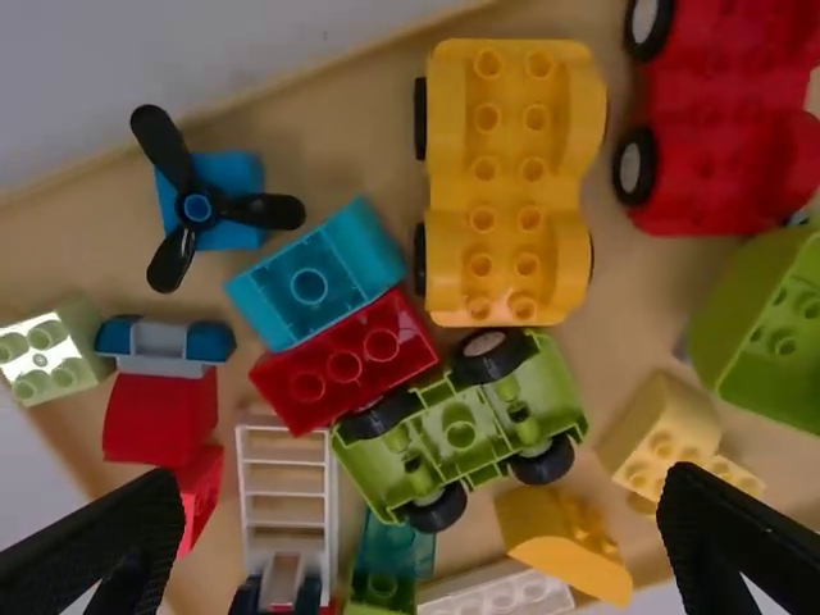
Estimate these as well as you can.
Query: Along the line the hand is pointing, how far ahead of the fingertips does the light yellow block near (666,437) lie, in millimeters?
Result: 95 millimeters
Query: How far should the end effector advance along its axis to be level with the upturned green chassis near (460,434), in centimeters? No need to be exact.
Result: 9 centimeters
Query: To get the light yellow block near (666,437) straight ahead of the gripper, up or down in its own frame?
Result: Down
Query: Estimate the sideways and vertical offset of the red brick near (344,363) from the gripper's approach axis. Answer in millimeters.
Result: 29 millimeters left; 25 millimeters down
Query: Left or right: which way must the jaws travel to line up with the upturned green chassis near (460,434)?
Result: Right
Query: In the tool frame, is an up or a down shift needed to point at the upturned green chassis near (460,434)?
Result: Down
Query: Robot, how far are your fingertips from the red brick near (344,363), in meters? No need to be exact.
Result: 0.10 meters
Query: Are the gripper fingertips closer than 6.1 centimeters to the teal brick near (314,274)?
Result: No
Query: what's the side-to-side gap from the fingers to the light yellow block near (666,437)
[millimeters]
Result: 103 millimeters right
